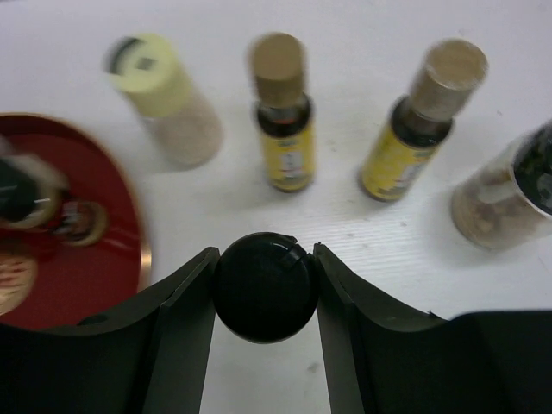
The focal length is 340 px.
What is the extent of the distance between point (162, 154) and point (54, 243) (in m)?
0.126

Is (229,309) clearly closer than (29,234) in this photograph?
Yes

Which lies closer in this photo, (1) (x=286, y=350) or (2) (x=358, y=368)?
(2) (x=358, y=368)

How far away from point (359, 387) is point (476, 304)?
0.246m

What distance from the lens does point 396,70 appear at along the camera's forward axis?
32.6cm

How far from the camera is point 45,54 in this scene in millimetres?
368

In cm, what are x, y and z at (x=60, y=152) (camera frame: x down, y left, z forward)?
(-5.7, 21.2, 32.9)

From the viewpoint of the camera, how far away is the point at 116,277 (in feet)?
0.951

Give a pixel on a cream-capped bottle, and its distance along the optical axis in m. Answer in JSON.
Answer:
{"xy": [164, 99], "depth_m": 0.230}

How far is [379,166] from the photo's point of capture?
0.784 feet

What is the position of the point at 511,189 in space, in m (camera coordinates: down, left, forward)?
(-0.013, -0.143, 0.205)

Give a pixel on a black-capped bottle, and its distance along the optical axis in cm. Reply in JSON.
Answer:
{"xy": [263, 289], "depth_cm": 12.7}

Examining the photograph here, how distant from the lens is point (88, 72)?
0.357 metres

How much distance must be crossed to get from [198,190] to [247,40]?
0.168 meters

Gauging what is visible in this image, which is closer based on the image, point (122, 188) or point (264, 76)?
point (264, 76)

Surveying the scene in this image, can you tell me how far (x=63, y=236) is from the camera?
0.877 ft

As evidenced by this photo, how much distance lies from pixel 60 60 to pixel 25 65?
4.0cm

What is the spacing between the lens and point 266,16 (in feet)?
1.171

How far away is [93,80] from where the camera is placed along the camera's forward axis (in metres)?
0.353
